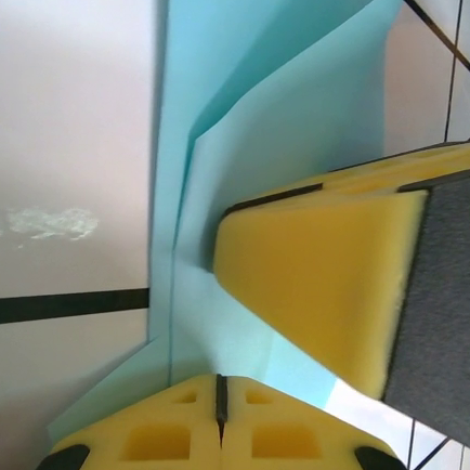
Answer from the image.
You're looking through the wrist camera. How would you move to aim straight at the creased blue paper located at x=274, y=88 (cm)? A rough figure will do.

1 cm to the right, 6 cm up

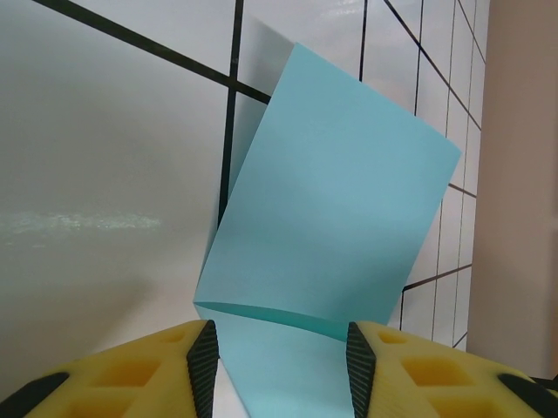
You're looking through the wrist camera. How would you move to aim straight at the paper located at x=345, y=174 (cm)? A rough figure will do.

3 cm to the right, 2 cm up

